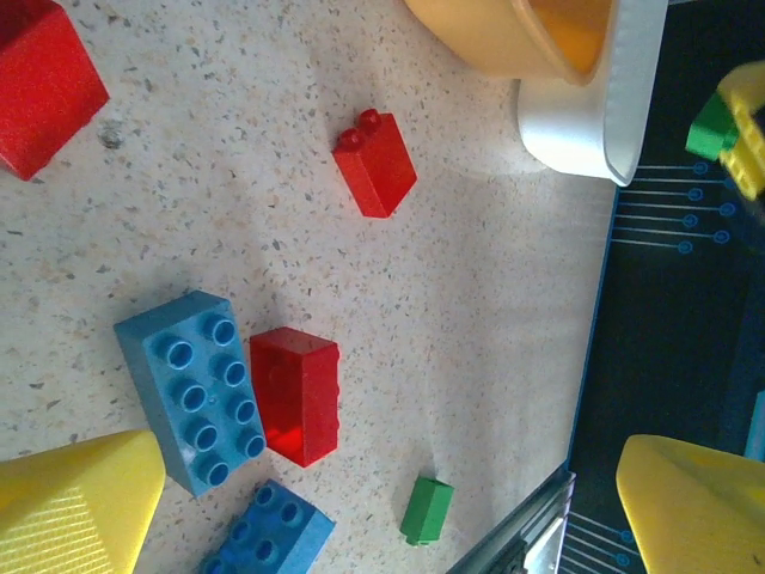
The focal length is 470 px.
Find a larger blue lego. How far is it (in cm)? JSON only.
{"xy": [182, 347], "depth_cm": 14.4}
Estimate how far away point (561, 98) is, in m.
0.31
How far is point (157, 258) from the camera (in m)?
0.15
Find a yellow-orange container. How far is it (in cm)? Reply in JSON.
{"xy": [510, 38], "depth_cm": 22.0}
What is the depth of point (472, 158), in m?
0.31
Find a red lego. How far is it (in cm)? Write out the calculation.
Position in the image: (371, 154)
Endpoints: (357, 124), (397, 204)
Apparent span = sqrt((397 - 357)^2 + (204 - 124)^2) = 89 px
Real span: about 4.2 cm
Distance = focal length * real span / apparent span = 470 * 4.2 / 89 = 22.2 cm
